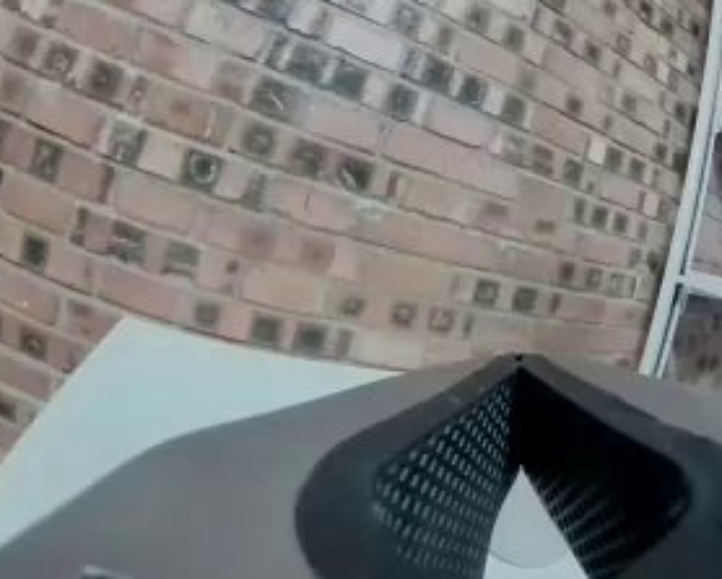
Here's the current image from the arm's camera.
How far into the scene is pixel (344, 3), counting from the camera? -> Maybe 0.479 m.
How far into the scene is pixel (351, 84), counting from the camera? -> Maybe 0.518 m.
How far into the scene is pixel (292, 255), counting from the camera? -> Maybe 0.579 m.
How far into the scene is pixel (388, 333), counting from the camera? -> Maybe 0.636 m.
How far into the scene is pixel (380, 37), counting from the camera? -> Maybe 0.500 m.
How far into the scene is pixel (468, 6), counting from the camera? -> Maybe 0.496 m.
